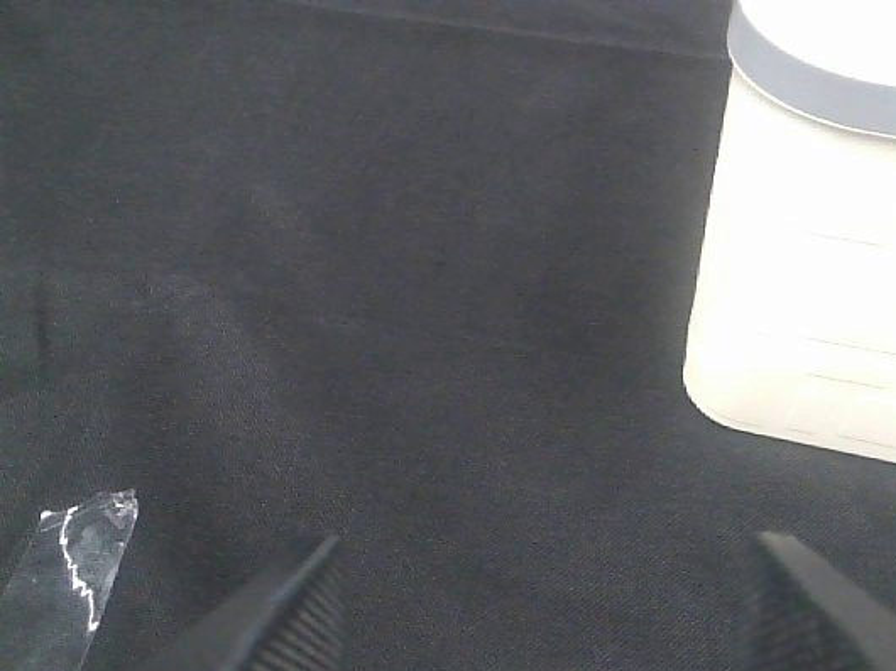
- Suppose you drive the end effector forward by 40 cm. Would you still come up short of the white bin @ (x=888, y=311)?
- No.
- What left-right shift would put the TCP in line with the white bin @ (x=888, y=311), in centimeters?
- Right by 14.5 cm.
